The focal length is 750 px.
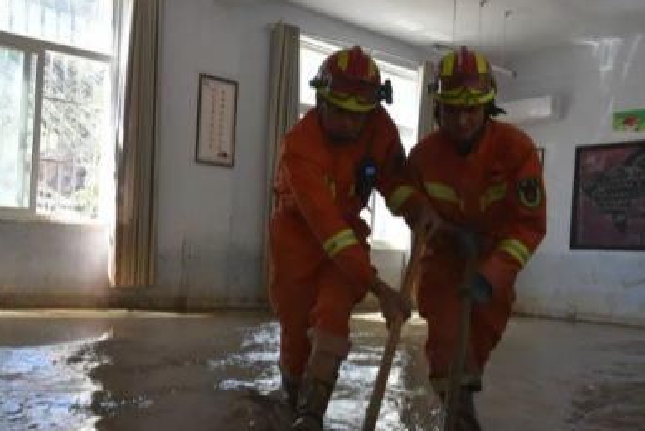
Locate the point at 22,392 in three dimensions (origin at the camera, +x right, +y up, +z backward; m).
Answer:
(-1.00, -0.59, -2.44)

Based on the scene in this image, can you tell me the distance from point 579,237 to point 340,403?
6867 mm

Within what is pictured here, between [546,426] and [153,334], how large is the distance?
2.68m

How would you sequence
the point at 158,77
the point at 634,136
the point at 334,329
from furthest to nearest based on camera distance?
the point at 634,136
the point at 158,77
the point at 334,329

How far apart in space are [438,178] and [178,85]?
5275mm

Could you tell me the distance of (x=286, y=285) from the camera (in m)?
2.25

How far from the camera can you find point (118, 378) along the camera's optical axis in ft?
9.37

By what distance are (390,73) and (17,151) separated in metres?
4.67

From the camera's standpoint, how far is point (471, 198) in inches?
88.2

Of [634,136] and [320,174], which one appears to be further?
[634,136]

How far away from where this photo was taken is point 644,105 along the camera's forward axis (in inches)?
330

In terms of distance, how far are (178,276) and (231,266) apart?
0.61 metres

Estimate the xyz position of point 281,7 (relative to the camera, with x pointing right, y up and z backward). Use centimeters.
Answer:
(-43, 215, -795)

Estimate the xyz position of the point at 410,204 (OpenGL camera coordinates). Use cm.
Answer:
(26, 3, -222)

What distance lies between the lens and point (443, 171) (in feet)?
7.35

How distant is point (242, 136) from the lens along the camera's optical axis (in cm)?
764

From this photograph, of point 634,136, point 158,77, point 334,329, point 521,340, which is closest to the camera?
point 334,329

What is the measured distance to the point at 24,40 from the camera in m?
6.28

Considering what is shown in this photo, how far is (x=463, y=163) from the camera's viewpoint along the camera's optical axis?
7.27 feet

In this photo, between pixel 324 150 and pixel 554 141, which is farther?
pixel 554 141

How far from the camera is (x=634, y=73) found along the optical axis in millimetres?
8511

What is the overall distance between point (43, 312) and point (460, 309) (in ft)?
14.7

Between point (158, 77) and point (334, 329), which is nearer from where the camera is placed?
point (334, 329)
